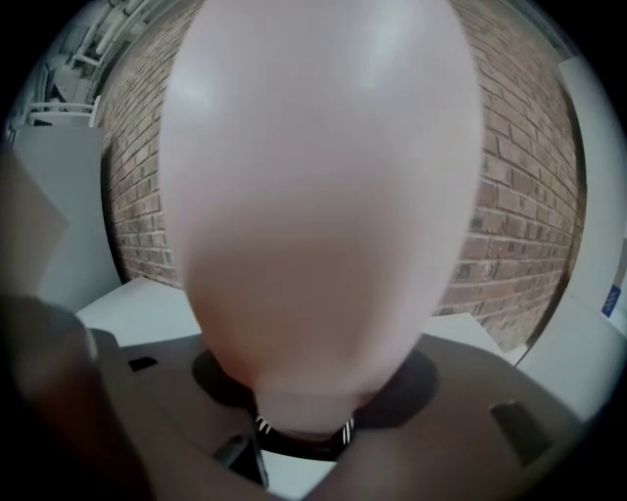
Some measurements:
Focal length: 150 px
(1) Find the distance between pixel (430,321) and the camera. Answer in mm. Roughly is fine.
Solution: 266 mm
